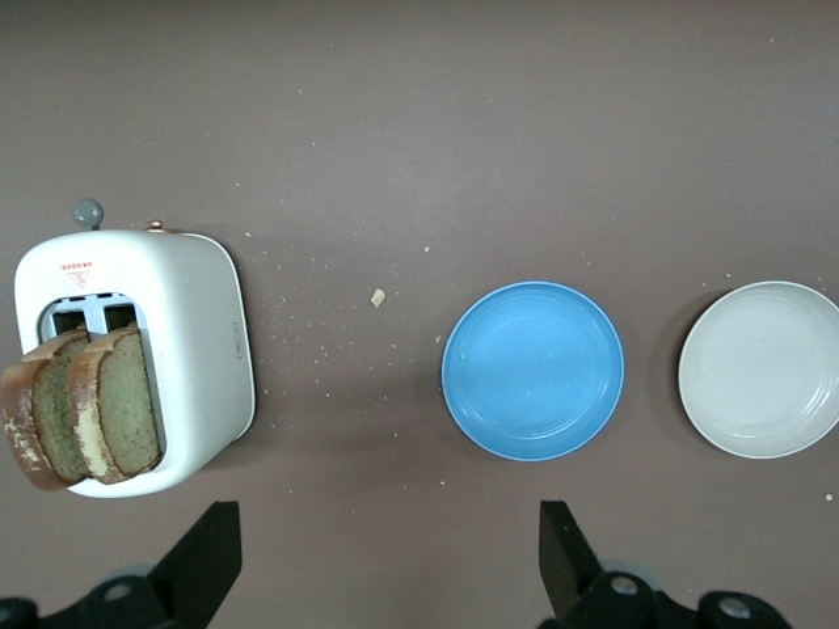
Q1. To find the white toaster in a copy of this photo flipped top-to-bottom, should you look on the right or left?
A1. Left

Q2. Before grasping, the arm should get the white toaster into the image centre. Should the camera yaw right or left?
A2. Left

